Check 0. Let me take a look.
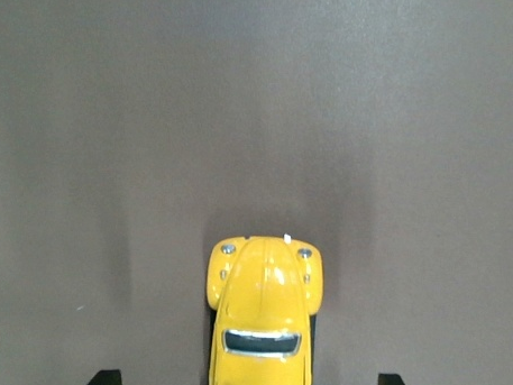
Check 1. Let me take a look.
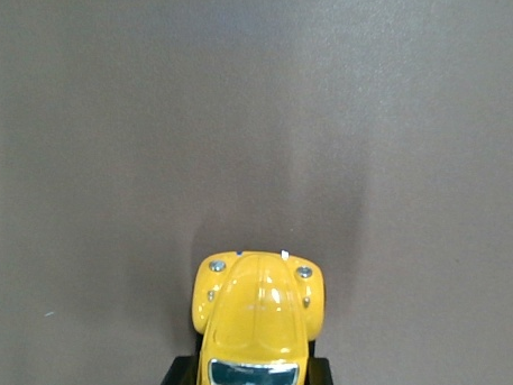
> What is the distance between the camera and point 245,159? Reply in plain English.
173 mm from the camera.
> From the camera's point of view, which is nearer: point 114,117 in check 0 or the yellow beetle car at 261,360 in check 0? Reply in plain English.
The closer one is the yellow beetle car at 261,360 in check 0.
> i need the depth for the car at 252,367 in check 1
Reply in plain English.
Roughly 133 mm from the viewpoint.
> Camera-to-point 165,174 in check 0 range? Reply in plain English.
That's 197 mm.
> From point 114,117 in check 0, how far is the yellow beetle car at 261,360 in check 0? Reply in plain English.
Close to 122 mm.
